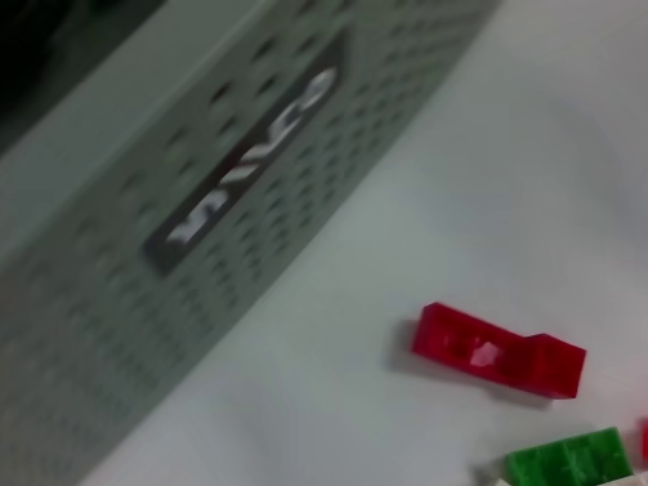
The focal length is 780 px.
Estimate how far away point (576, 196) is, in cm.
25.8
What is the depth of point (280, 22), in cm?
13.0
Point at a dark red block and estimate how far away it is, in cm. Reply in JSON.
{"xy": [537, 364], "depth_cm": 23.7}
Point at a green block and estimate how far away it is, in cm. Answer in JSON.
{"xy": [561, 469], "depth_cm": 23.1}
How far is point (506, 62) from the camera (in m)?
0.271
